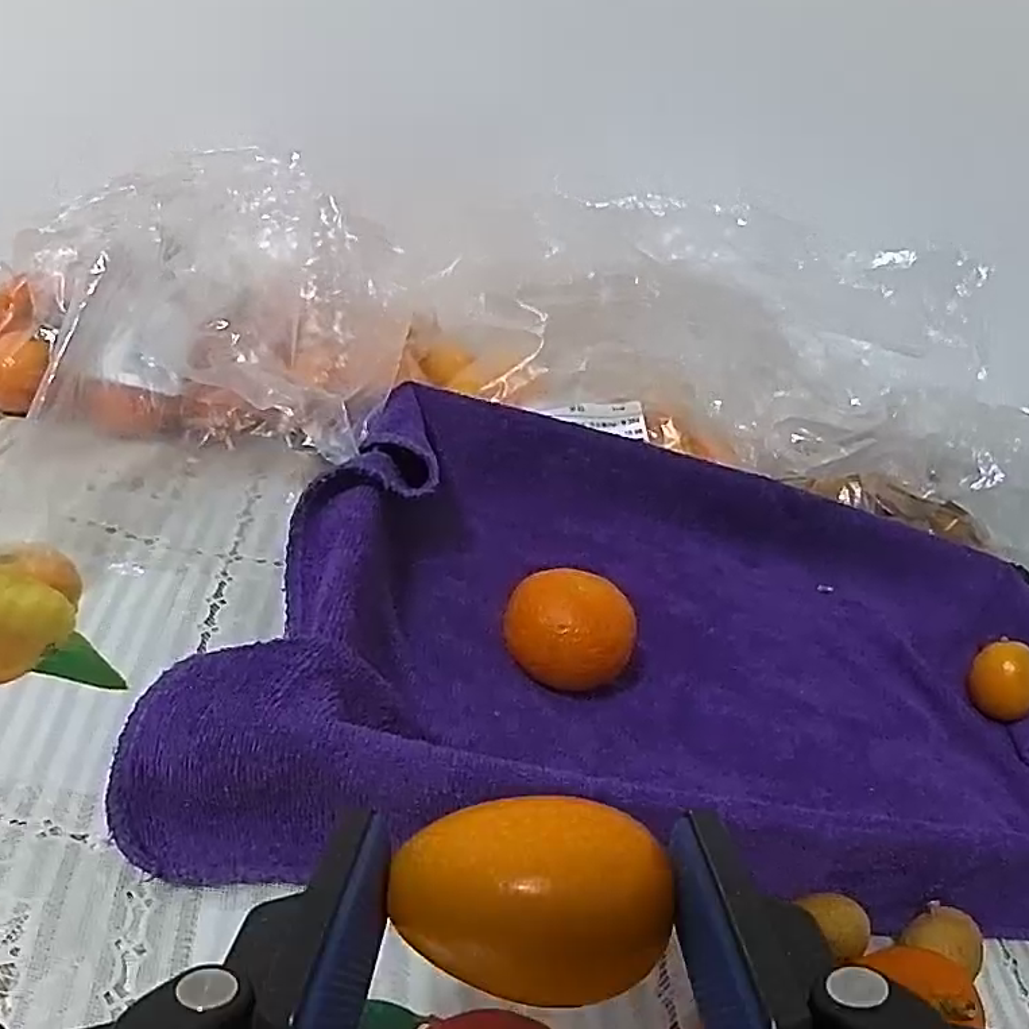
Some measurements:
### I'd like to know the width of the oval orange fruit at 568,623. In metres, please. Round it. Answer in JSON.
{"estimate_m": 0.04}

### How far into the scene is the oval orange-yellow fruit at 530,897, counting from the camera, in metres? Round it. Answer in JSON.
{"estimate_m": 0.10}

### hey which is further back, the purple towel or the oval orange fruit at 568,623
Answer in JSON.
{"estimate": "purple towel"}

